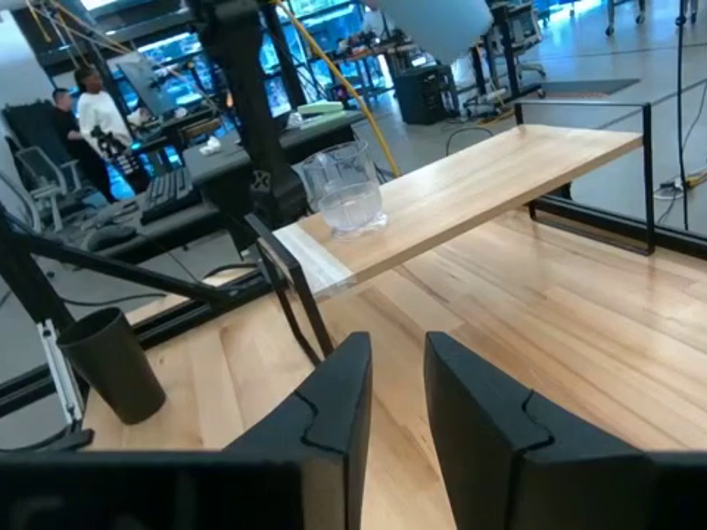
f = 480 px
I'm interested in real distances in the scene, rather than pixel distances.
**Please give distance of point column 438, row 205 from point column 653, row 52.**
453.2 cm

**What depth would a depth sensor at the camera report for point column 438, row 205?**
51.0 cm

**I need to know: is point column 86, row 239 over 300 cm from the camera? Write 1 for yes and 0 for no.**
0

